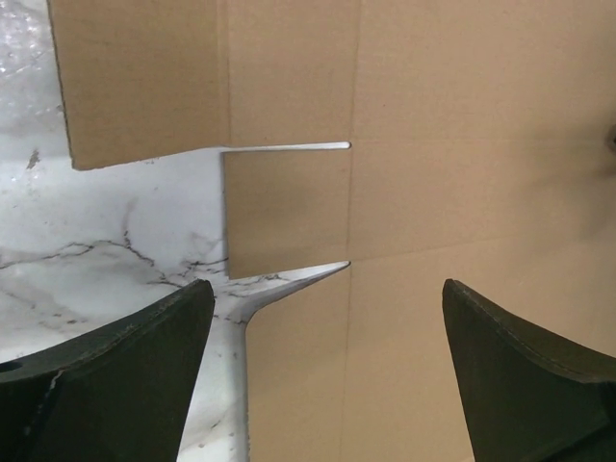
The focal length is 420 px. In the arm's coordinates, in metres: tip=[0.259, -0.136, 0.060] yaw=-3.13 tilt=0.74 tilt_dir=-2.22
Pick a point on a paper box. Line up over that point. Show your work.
Paper box: at (474, 125)
Spot straight below the gripper: (277, 249)
Error right in the image ≈ 0.113 m
Error up in the image ≈ 0.052 m
Image right, in the arm's axes = (cos(yaw), sin(yaw)) = (cos(-3.13), sin(-3.13)) = (-1.000, -0.012)
Image up, in the arm's axes = (-sin(yaw), cos(yaw)) = (0.012, -1.000)
Move = error right × image right + error up × image up = 0.113 × (-1.000, -0.012) + 0.052 × (0.012, -1.000) = (-0.112, -0.053) m
Goal = tip + move = (0.259, -0.136) + (-0.112, -0.053) = (0.147, -0.189) m
Length of the move = √((-0.112)² + (-0.053)²) = 0.124 m
Lined up before the move (within 0.02 m)? 0.124 ≥ 0.02, so no
